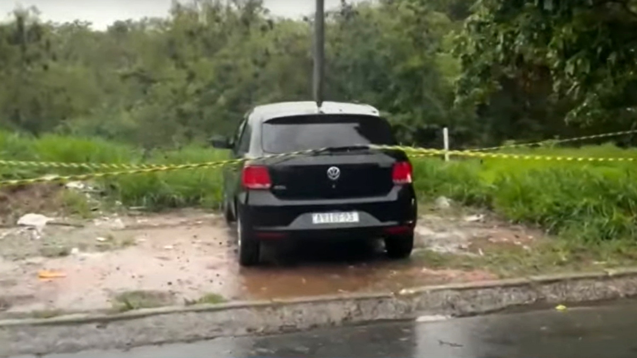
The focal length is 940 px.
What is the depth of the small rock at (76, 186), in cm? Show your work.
Endpoints: (64, 184), (85, 185)
True size ~ 29.4 cm
Size in pixels = sqrt((85 - 64)**2 + (185 - 184)**2) = 21 px
Distance = focal length * true size / size in pixels = 940 * 29.4 / 21 = 1316.0 cm
